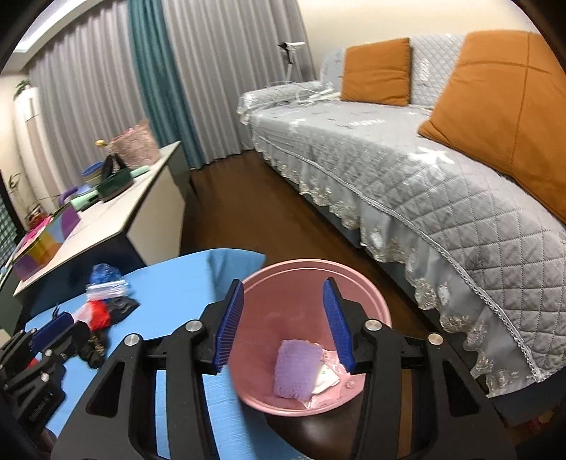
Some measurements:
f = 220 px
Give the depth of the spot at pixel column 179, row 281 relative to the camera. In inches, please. 12.9
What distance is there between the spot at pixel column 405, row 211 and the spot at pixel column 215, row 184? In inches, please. 55.0
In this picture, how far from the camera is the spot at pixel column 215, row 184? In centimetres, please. 152.2
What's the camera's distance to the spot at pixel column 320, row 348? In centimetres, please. 40.9
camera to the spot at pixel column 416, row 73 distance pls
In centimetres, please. 69.0
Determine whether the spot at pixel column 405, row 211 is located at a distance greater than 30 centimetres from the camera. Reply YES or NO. YES
